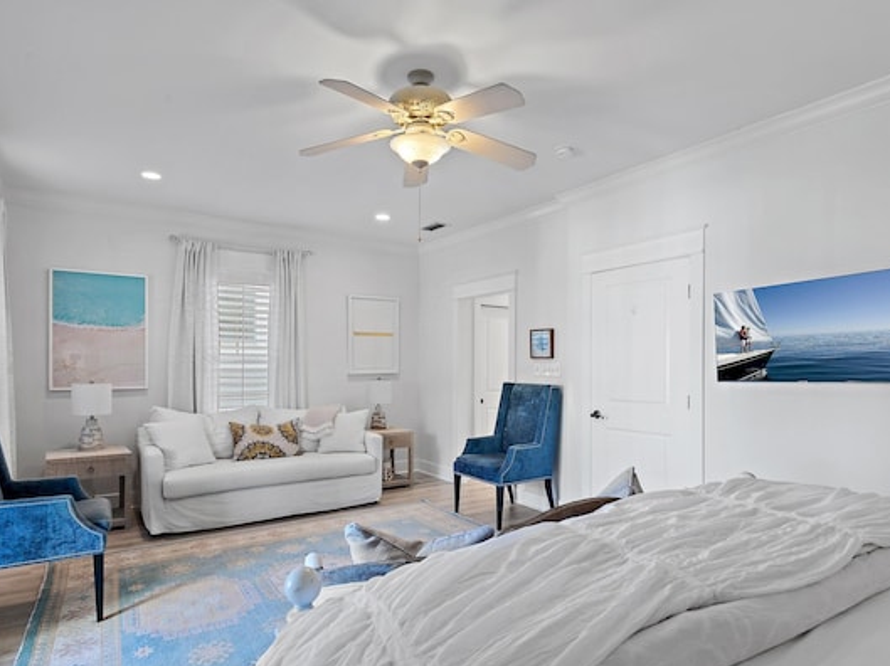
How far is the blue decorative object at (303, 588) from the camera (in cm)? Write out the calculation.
Edges: (302, 565), (302, 610)
Real span ≈ 10.1 cm
Apparent span = 610 - 565 = 45 px
Focal length ≈ 560 px
Distance = focal length × real span / apparent span = 560 × 10.1 / 45 = 125.7 cm
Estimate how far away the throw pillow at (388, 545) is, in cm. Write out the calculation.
Edges: (344, 537), (422, 558)
Real span ≈ 23.2 cm
Apparent span = √((422 - 344)² + (558 - 537)²) = 81 px
Distance = focal length × real span / apparent span = 560 × 23.2 / 81 = 160.4 cm
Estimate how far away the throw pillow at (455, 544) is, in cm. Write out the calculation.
Edges: (418, 552), (494, 530)
Real span ≈ 22.2 cm
Apparent span = √((494 - 418)² + (552 - 530)²) = 79 px
Distance = focal length × real span / apparent span = 560 × 22.2 / 79 = 157.4 cm
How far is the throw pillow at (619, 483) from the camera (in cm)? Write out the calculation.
Edges: (598, 494), (639, 479)
Real span ≈ 16.8 cm
Apparent span = √((639 - 598)² + (494 - 479)²) = 44 px
Distance = focal length × real span / apparent span = 560 × 16.8 / 44 = 213.8 cm
